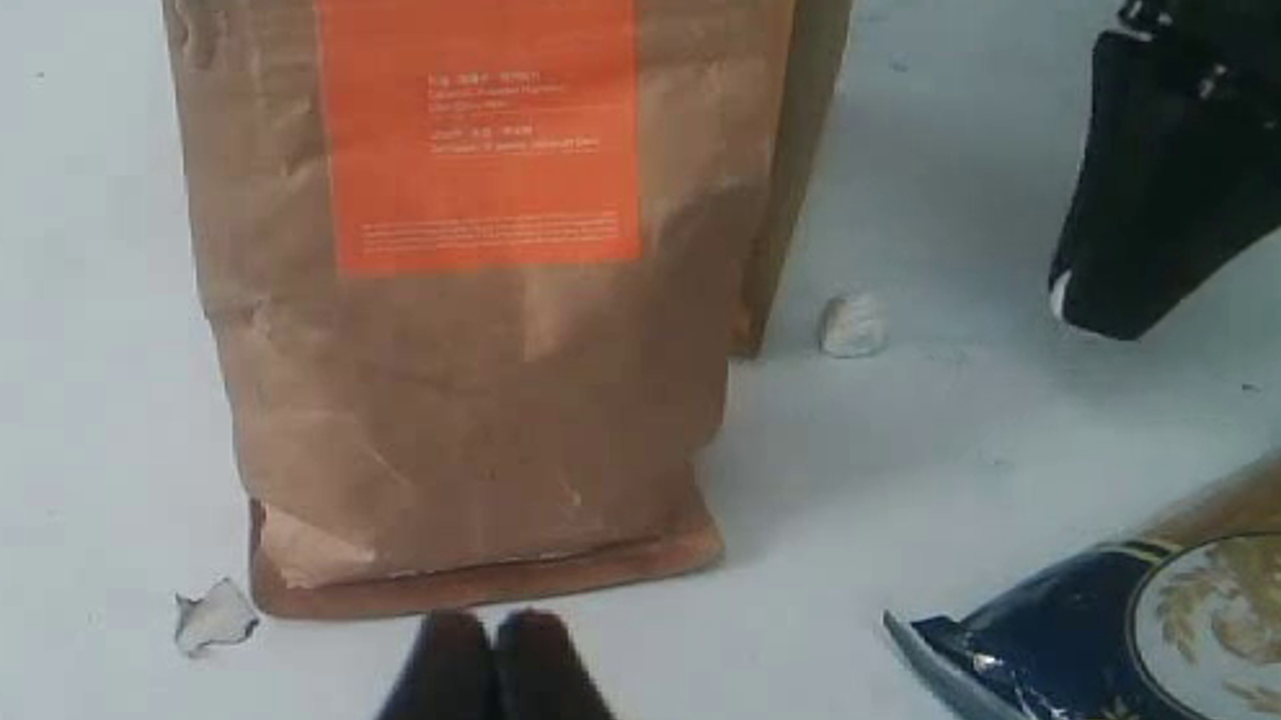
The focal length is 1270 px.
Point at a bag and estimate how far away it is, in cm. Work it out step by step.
Location: (473, 76)
Endpoints: (198, 256), (762, 194)
Size in the image = √((762 − 198)² + (256 − 194)²) = 567 px
Real size ≈ 11.7 cm
Depth = focal length × real size ÷ size in the image = 1270 × 11.7 ÷ 567 = 26.2 cm
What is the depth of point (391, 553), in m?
0.304
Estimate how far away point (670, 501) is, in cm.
31.2
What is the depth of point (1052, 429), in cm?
36.5
